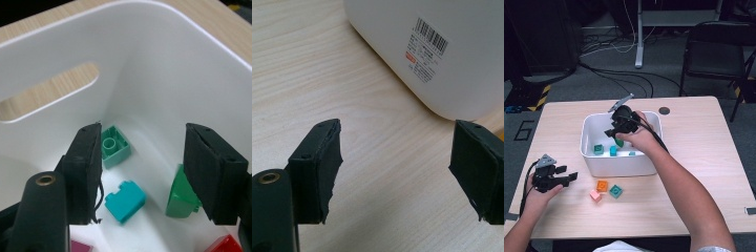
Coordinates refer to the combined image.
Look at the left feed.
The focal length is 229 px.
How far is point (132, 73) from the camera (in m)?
0.19
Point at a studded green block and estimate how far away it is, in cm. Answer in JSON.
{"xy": [113, 146], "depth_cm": 22.6}
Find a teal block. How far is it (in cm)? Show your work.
Pixel: (125, 200)
Edge pixels: (111, 212), (139, 187)
Apparent span = sqrt((139 - 111)^2 + (212 - 187)^2) = 38 px
Actual span: about 3.2 cm
Distance from the camera = focal length * actual span / apparent span = 229 * 3.2 / 38 = 19.3 cm
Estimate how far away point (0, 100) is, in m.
0.15
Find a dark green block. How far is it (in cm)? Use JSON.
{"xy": [180, 202], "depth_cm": 17.9}
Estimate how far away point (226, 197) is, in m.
0.07
